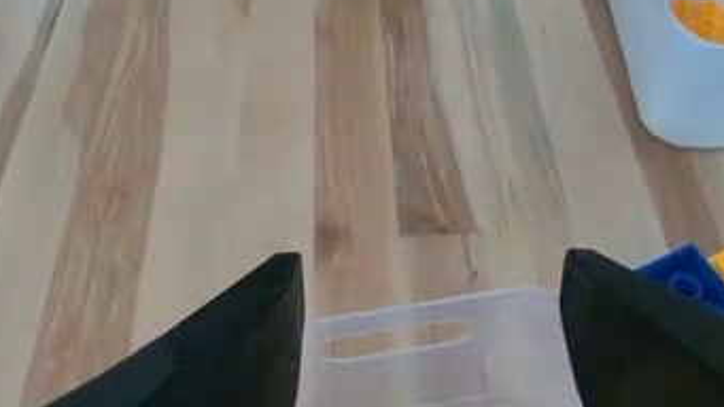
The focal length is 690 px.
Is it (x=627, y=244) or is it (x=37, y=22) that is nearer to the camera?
(x=627, y=244)

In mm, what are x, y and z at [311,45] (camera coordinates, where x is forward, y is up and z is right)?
(436, 101, -32)

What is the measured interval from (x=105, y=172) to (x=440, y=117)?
0.634ft

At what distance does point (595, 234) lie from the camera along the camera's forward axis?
347 millimetres

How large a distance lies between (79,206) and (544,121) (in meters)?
0.263

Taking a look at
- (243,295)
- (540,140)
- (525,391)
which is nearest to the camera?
(243,295)

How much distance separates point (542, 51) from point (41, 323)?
319mm

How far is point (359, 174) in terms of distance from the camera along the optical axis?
37.7cm

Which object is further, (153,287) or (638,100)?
(638,100)

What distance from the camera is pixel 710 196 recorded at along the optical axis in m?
0.355

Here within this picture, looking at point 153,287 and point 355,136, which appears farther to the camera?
point 355,136

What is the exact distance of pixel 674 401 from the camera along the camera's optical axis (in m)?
0.075

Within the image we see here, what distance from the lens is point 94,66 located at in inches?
17.20

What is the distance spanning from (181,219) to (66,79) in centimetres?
14.2

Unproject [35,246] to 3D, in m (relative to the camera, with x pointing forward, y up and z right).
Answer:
(0.363, -0.023, -0.172)

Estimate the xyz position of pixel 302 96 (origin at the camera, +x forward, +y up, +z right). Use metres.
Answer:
(0.412, 0.065, -0.036)

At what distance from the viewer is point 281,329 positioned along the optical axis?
9.2 centimetres

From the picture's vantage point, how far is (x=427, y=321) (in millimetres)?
327

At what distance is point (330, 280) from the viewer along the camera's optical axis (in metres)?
0.342

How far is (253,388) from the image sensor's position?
8.1 centimetres

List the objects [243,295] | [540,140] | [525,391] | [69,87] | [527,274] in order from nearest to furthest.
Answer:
[243,295] → [525,391] → [527,274] → [540,140] → [69,87]

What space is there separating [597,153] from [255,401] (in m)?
0.329

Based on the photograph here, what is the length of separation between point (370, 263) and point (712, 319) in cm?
26.8
